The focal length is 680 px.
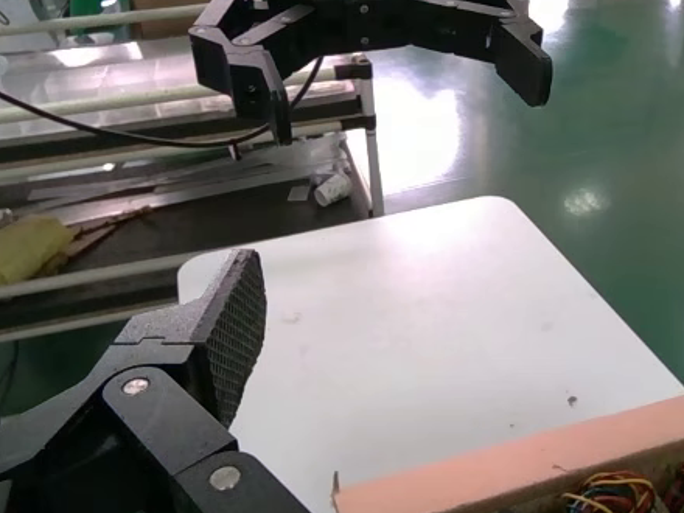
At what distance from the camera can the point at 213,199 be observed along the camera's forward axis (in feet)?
5.765

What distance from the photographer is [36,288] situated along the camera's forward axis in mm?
1511

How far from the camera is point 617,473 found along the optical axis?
395 mm

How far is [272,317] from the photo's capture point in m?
0.962

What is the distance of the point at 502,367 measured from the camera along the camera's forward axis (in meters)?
0.836

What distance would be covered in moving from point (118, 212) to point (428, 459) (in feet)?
4.010

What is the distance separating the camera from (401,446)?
757mm

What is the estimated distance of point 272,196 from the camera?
1747 millimetres

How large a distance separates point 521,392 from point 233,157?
1213 millimetres

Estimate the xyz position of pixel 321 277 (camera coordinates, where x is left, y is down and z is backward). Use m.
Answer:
(0.028, 0.030, -1.029)

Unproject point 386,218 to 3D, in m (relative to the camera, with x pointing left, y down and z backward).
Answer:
(-0.078, -0.065, -1.143)

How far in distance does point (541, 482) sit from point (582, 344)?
50.3cm

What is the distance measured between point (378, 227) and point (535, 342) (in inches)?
14.13

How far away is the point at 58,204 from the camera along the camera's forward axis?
5.883 feet

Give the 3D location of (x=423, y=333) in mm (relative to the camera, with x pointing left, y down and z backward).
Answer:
(-111, 102, -901)

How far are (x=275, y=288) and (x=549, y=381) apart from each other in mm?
418

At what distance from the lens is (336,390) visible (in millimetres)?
834

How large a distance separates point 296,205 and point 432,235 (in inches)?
26.76
